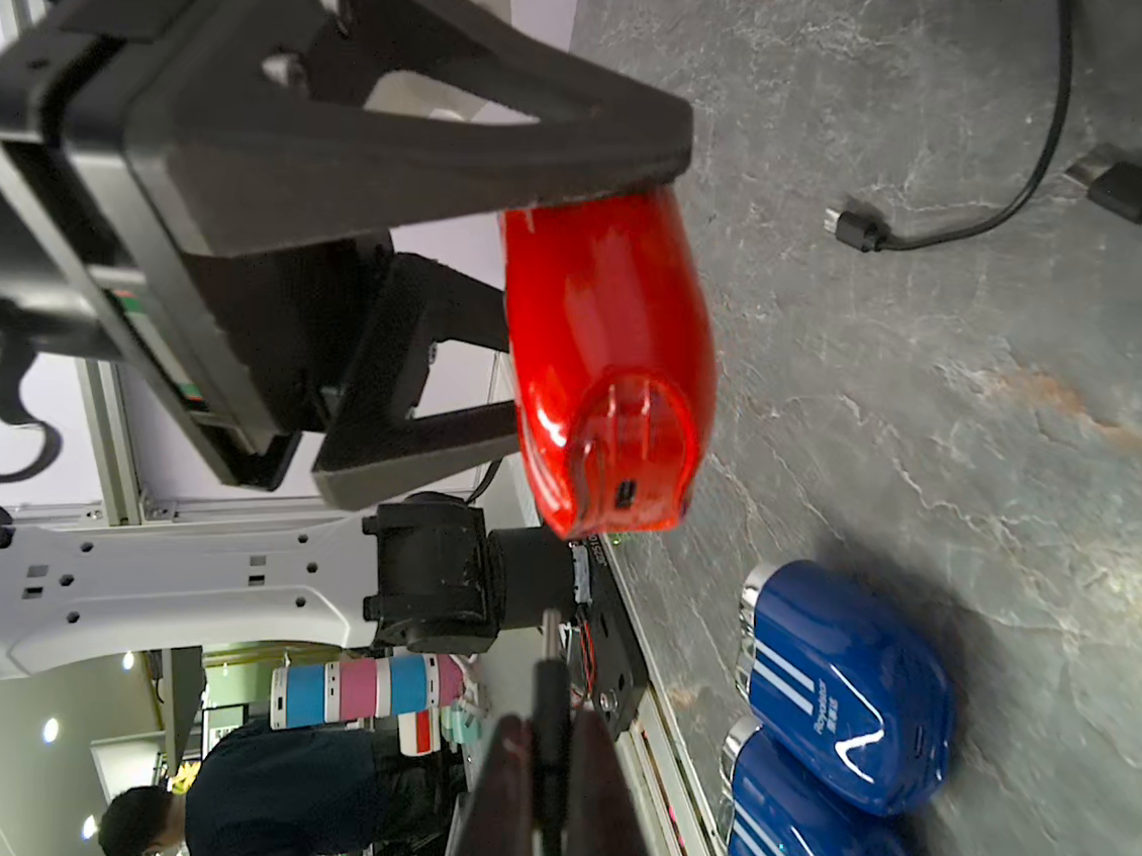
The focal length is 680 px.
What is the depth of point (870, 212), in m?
0.23
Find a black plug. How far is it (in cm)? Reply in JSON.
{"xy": [1123, 188], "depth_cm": 14.8}
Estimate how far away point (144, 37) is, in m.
0.10
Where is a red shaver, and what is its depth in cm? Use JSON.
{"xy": [604, 293], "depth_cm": 9.8}
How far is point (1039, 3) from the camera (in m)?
0.17
